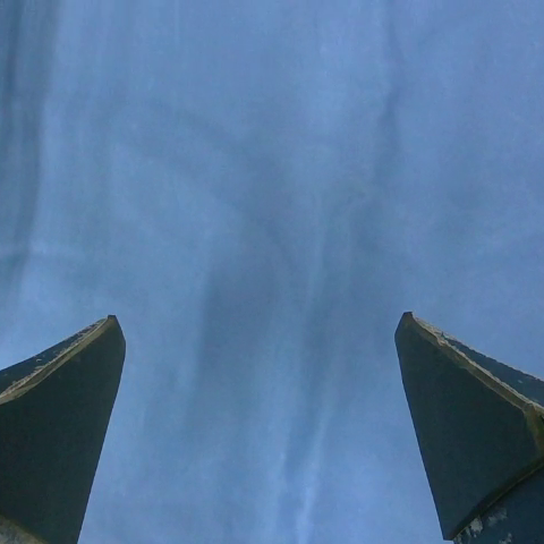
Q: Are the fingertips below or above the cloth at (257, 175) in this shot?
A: Below
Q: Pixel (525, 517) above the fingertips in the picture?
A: No
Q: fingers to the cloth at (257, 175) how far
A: Approx. 0.091 m
